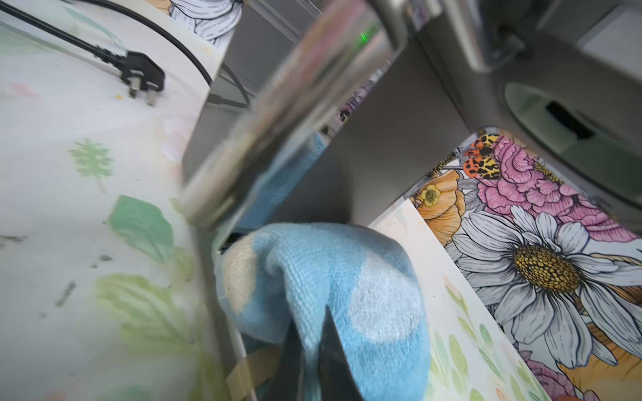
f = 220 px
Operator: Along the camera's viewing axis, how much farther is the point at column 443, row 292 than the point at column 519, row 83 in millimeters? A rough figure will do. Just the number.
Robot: 305
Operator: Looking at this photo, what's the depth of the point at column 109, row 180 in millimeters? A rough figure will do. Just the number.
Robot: 155
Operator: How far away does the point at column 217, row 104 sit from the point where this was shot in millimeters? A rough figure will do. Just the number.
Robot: 155
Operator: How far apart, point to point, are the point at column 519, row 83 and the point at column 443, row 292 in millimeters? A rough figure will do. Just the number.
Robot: 392
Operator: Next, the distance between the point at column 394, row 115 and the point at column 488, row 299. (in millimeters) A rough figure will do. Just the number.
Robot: 634
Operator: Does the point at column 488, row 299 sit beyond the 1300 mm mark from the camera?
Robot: no
